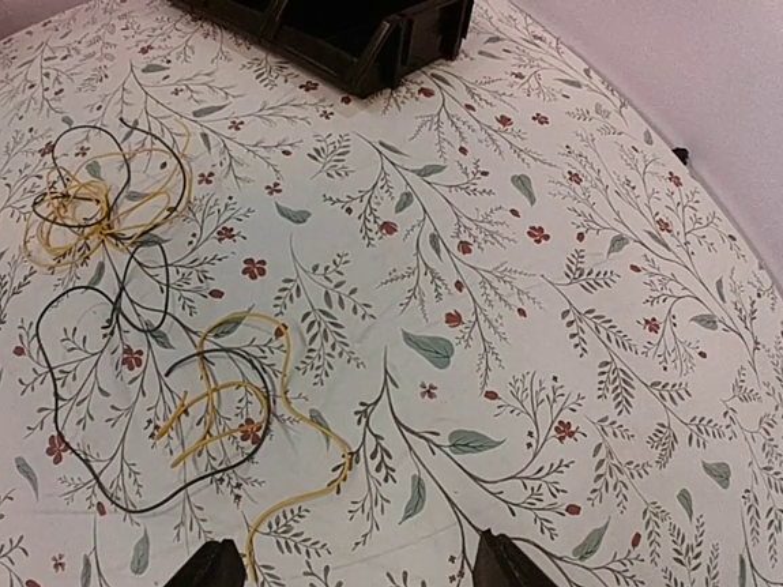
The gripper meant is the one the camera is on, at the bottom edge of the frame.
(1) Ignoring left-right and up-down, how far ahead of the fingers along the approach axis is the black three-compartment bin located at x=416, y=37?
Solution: About 35 centimetres.
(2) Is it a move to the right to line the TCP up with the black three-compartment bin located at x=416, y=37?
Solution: Yes.
